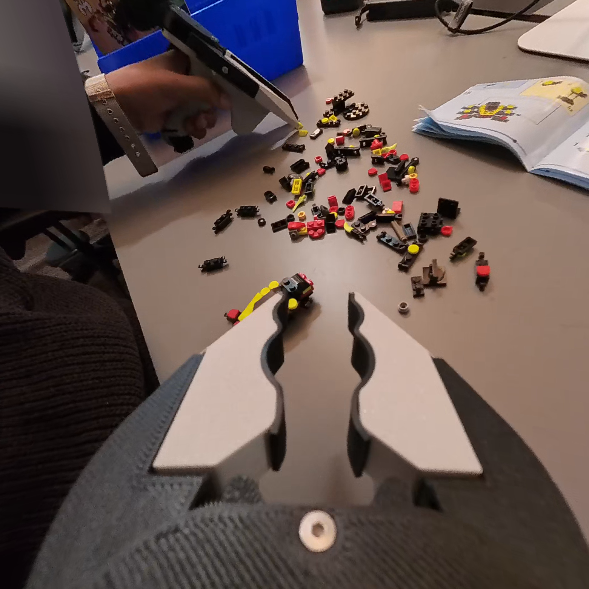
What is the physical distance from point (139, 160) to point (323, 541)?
42.0 centimetres

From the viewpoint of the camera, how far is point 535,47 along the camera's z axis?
350 mm

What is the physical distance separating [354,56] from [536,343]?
1.628 feet

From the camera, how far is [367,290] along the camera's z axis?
0.229m

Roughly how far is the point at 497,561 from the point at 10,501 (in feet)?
0.679

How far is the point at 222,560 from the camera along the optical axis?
0.044m

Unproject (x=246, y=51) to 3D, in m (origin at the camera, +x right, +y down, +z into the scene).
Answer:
(-0.061, -0.339, 0.475)

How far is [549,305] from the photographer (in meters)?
0.179

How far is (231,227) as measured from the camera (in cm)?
32.5

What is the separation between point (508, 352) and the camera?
0.559 ft

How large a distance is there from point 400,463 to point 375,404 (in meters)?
0.016

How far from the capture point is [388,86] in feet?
1.319

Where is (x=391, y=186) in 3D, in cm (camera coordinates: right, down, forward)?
(9.2, -9.7, 28.5)

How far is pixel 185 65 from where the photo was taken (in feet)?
1.170

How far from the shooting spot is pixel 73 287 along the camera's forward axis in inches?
10.39

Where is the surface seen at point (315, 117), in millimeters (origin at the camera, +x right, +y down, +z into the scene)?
(31, -220, 409)

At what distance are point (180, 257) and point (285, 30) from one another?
0.387 metres

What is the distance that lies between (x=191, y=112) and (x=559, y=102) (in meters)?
0.365
